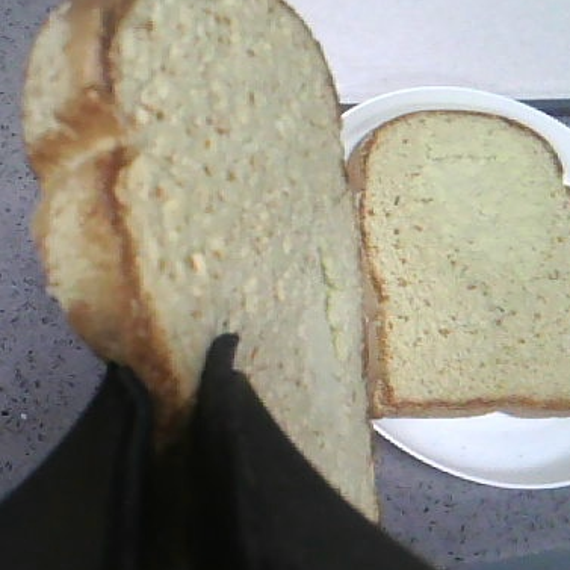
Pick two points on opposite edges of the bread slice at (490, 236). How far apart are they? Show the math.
Physical span ≈ 13.2 cm
Edges: (479, 114), (507, 412)
Apparent span = √((507 - 479)² + (412 - 114)²) = 299 px
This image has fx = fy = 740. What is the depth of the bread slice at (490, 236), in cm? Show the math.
Distance from the camera = focal length · physical span / apparent span = 740 · 13.2 / 299 = 32.7 cm
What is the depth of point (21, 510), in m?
0.076
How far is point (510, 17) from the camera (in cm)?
40.1
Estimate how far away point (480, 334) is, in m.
0.295
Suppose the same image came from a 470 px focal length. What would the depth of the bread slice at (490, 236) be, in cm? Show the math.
Distance from the camera = focal length · physical span / apparent span = 470 · 13.2 / 299 = 20.7 cm
